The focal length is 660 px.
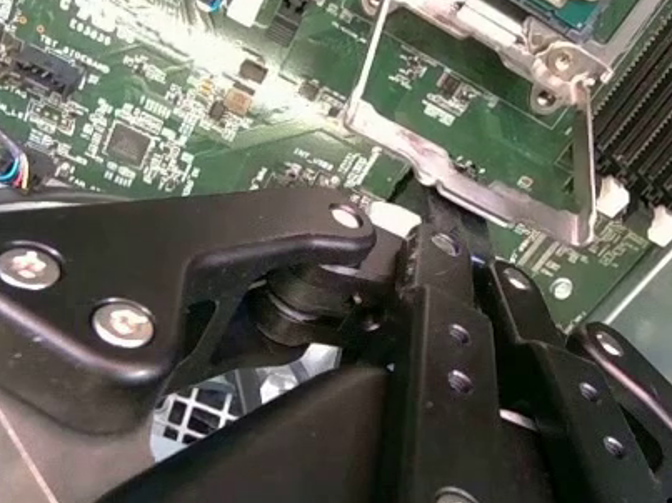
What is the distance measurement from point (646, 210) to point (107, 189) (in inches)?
6.43

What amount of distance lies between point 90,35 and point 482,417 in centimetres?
15.8

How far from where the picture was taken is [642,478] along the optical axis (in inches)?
3.10

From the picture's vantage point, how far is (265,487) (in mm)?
65

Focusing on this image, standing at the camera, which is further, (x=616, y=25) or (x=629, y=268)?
(x=629, y=268)

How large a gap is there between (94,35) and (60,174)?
46mm

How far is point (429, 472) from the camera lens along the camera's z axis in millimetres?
66

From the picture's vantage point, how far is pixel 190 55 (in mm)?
187

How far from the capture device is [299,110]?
19.4 cm

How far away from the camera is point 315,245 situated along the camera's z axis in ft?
0.34

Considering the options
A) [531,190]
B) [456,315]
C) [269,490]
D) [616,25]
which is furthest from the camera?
[531,190]

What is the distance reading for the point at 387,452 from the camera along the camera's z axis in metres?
0.07

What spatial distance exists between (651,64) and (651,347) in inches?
3.36

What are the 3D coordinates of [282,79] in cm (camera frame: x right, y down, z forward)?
(-1.5, -4.9, 18.9)

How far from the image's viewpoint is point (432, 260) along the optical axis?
115 millimetres

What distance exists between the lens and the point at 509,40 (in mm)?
175

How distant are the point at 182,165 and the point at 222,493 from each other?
0.510 ft

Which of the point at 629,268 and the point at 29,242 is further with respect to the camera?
the point at 629,268

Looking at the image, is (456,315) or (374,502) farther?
(456,315)

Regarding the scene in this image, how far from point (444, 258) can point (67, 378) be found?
0.07 m

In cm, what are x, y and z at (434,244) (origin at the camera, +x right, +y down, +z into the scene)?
(1.8, -0.1, 12.2)

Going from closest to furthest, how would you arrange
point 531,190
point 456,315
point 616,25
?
point 456,315 → point 616,25 → point 531,190

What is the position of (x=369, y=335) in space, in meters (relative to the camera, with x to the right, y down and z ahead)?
(0.006, 0.014, 0.114)
